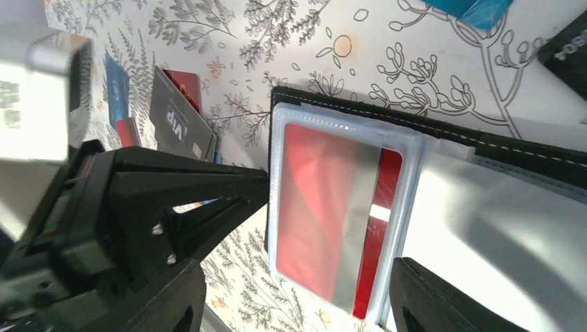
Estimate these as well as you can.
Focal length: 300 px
Input: Measuring horizontal pixel position from the image's left edge, is the red credit card seen at [378, 235] farther from that edge than the black printed card seen at [176, 128]?
Output: Yes
Input: If this photo were turned upside down, would the red credit card seen at [378, 235] show up to the right or left of the black printed card seen at [176, 128]?
Output: Left
